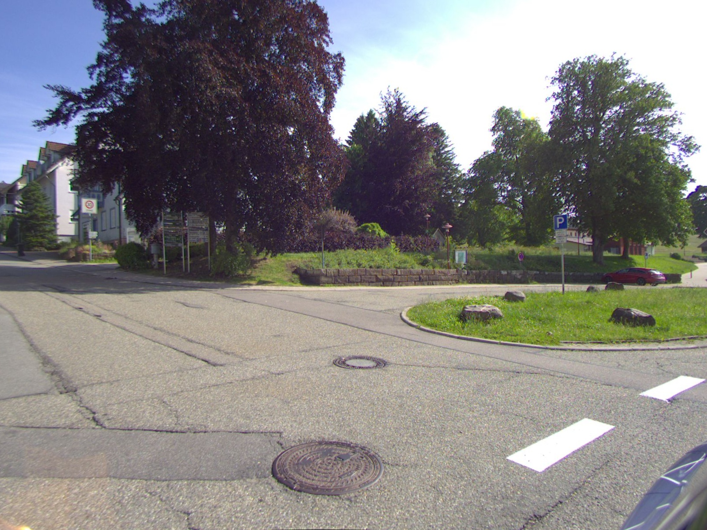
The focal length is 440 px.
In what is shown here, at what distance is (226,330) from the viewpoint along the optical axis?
27.2ft

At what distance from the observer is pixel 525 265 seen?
3752cm

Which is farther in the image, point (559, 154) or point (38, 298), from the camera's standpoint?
point (559, 154)

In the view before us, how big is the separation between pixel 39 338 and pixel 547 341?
8991 millimetres

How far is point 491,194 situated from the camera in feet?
227

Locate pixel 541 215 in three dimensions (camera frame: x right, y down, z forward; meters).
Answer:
(18.09, -4.60, 43.86)

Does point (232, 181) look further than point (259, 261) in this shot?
No

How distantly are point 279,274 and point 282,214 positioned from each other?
10.8ft

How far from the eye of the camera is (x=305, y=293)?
1577 centimetres

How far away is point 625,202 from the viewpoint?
41.9 meters

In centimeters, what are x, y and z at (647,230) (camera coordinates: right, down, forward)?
(2980, -336, 4689)

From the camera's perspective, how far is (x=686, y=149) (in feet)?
139

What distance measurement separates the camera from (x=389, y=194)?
65798 mm

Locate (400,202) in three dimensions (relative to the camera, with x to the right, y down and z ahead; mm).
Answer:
(6706, -8632, 64102)

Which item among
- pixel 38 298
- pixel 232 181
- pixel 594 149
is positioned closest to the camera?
pixel 38 298

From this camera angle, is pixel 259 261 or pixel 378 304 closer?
pixel 378 304

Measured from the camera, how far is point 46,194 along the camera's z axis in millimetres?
40011

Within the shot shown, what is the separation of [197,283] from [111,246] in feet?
54.6

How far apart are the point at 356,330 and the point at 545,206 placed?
3903 centimetres

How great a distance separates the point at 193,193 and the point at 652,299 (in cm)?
1578

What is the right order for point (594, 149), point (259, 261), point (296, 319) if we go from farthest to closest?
point (594, 149) > point (259, 261) > point (296, 319)

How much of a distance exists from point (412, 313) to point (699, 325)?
6.08m

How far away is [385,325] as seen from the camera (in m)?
9.71
